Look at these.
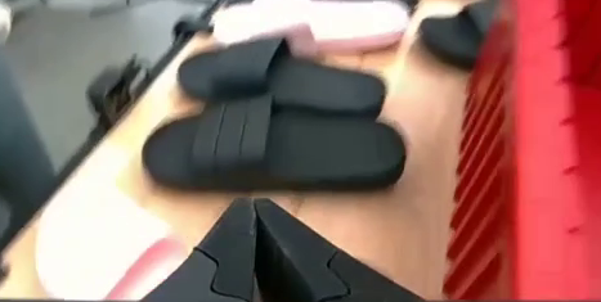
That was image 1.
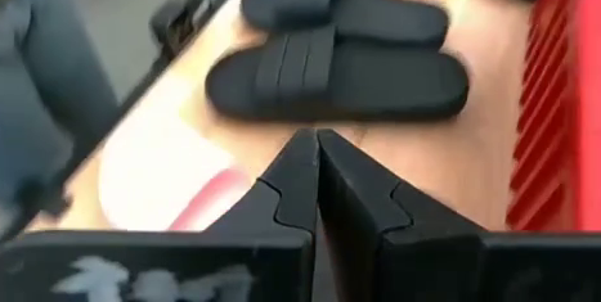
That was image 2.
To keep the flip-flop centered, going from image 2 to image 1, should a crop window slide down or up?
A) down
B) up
A
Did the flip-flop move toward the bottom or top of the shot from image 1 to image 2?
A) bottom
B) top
B
